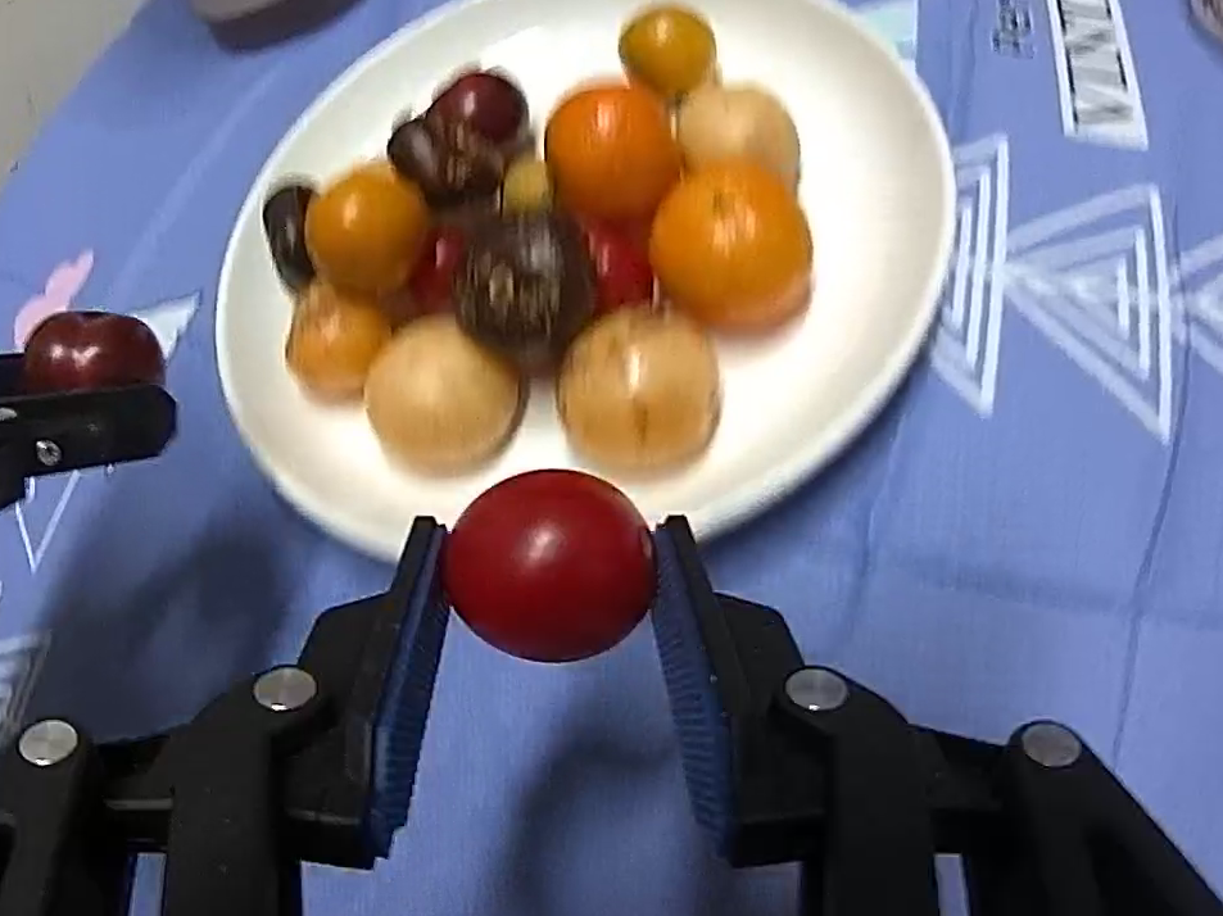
**Question:** Moving sideways at a steady speed, the blue cloth at (1217,477) would exit the picture quickest by heading which way, left or right?
**Answer:** right

**Question:** Say someone nudges the blue cloth at (1217,477) straight toward the middle of the picture. Would it slide left or right?
**Answer:** left

